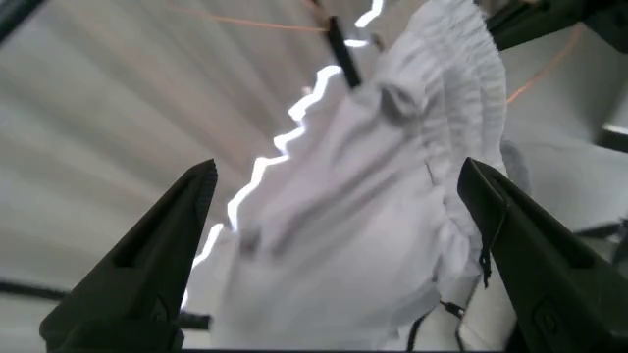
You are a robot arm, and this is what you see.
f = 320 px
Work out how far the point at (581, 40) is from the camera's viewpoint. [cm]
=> 125 cm
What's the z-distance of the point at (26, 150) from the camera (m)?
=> 0.87 m
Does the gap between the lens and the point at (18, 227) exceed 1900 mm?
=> no
